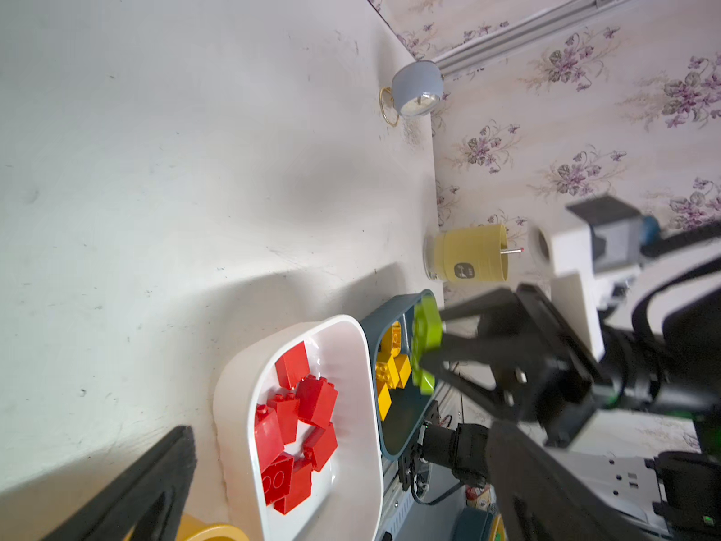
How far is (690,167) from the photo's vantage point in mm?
627

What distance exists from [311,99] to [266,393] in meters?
0.324

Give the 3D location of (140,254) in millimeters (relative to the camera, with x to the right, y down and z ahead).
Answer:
(-157, -11, 207)

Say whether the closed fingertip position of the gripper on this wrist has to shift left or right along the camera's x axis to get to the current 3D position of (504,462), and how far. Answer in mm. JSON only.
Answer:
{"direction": "right", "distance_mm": 47}

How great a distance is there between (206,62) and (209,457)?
1.033 ft

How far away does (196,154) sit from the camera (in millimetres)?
246

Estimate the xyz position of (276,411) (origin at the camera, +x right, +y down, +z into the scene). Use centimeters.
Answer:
(-7.6, 11.7, 26.7)

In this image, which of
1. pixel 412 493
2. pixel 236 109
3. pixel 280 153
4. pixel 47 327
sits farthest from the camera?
pixel 412 493

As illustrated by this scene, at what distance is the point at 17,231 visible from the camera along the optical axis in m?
0.157

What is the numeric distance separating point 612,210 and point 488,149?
685 millimetres

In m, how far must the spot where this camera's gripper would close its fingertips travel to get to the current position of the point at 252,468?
0.152

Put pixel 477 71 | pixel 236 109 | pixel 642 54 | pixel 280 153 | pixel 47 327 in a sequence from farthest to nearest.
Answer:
pixel 477 71 → pixel 642 54 → pixel 280 153 → pixel 236 109 → pixel 47 327

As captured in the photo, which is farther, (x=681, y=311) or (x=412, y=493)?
(x=412, y=493)

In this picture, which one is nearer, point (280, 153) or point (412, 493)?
point (280, 153)

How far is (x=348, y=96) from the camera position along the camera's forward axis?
0.449 meters

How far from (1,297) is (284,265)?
0.206 m

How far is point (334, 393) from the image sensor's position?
0.341m

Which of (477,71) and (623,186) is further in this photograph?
(477,71)

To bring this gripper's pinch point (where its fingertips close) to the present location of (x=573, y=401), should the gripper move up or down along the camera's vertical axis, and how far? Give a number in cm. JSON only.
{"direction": "down", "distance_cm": 3.1}

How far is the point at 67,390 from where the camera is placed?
0.172 metres

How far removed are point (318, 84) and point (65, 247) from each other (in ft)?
1.072

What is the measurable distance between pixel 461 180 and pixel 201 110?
72.8 centimetres

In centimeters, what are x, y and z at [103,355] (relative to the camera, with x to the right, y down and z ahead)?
(-16.6, 5.1, 18.8)

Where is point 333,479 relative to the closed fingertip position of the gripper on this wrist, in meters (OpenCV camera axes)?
(-0.029, 0.194, 0.285)

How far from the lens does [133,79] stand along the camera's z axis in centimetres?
20.7

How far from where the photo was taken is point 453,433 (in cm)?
59.3

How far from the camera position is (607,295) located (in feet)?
0.685
